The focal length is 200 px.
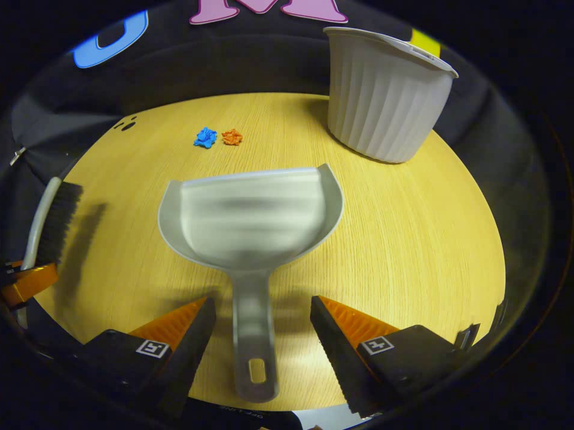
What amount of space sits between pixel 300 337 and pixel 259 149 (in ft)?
0.991

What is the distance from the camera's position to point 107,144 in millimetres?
331

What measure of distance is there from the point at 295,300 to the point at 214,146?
29.7 centimetres

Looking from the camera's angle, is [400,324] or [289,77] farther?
[289,77]

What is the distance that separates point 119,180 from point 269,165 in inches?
11.23

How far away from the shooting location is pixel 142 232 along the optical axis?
20.1 centimetres

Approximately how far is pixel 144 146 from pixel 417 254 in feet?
1.770

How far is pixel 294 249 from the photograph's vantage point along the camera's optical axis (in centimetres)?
19.9

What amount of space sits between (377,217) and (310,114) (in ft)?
0.992

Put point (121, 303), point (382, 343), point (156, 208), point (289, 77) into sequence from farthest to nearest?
point (289, 77)
point (156, 208)
point (121, 303)
point (382, 343)

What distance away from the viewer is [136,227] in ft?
0.666

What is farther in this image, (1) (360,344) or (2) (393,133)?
(2) (393,133)

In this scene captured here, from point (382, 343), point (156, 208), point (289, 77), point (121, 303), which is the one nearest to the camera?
point (382, 343)

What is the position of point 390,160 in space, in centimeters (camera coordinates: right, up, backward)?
(18.2, 10.6, -28.4)

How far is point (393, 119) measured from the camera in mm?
210

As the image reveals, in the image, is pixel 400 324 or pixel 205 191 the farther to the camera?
pixel 205 191

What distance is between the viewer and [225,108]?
15.47 inches

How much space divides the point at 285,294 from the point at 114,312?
8.65 inches

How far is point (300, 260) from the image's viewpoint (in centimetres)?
19.8

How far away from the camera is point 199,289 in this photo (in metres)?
0.171

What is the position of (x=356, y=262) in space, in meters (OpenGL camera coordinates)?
(0.079, -0.059, -0.199)

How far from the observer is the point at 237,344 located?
11.5 cm

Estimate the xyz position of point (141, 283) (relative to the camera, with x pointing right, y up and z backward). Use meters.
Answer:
(-0.169, -0.093, -0.164)
